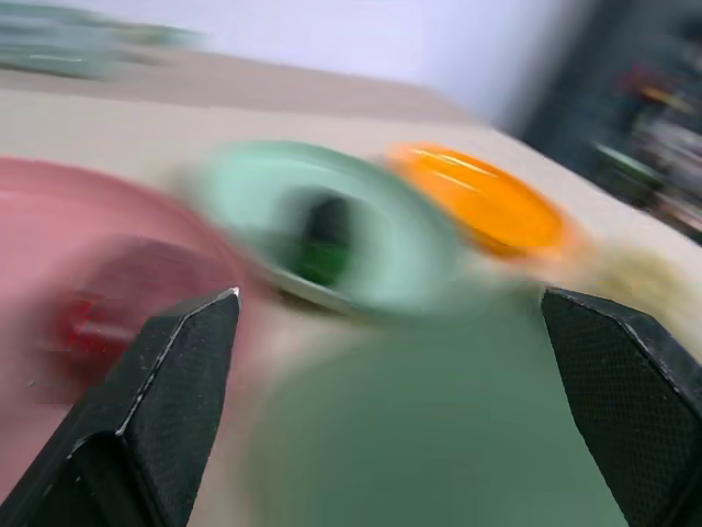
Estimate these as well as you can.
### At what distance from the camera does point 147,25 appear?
Its depth is about 53.8 cm.

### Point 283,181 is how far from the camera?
34.3 cm from the camera.

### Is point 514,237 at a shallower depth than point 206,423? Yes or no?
no

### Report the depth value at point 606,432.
7.7 cm, roughly.

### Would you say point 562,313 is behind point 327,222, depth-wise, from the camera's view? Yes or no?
no

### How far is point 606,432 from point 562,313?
Approximately 2.5 cm.

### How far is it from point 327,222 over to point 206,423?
That's roughly 16.8 cm.

